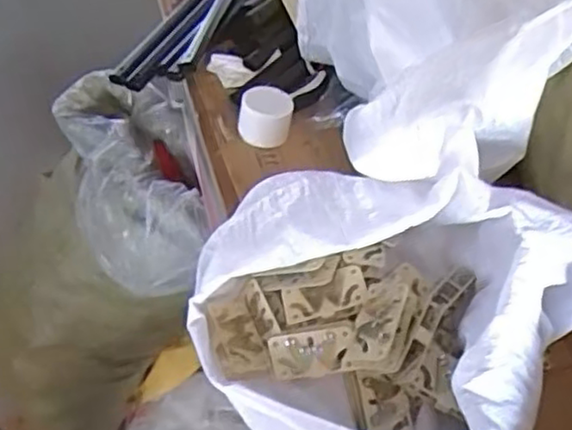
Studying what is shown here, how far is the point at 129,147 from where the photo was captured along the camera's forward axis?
123.1 centimetres

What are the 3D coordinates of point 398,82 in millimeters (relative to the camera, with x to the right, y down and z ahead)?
(94, -111, 576)

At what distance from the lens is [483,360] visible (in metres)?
0.516

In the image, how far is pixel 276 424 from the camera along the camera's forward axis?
0.540 m

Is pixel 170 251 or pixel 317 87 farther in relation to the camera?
pixel 170 251

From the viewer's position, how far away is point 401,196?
634 millimetres

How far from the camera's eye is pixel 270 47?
3.208 feet

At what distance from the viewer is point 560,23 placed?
51.7cm

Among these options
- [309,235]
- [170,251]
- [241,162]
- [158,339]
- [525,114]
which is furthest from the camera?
[158,339]

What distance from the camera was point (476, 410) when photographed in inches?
19.22

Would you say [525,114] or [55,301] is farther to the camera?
[55,301]

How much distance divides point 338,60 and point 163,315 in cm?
60.9

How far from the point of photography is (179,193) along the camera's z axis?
1.165 m

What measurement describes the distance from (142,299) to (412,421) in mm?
727

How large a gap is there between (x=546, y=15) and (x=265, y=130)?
433mm

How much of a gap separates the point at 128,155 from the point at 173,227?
17.1 centimetres

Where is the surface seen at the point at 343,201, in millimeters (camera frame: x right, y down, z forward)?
(54, -13, 649)

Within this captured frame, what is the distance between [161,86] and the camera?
1.339 metres

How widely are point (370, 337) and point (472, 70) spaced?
236 millimetres

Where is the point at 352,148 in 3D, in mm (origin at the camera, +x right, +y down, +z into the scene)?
(62, -62, 635)

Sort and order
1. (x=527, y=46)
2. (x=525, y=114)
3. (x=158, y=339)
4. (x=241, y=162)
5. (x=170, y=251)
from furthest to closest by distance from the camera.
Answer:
1. (x=158, y=339)
2. (x=170, y=251)
3. (x=241, y=162)
4. (x=525, y=114)
5. (x=527, y=46)

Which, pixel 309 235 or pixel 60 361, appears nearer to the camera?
pixel 309 235

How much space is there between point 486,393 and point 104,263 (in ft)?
2.842
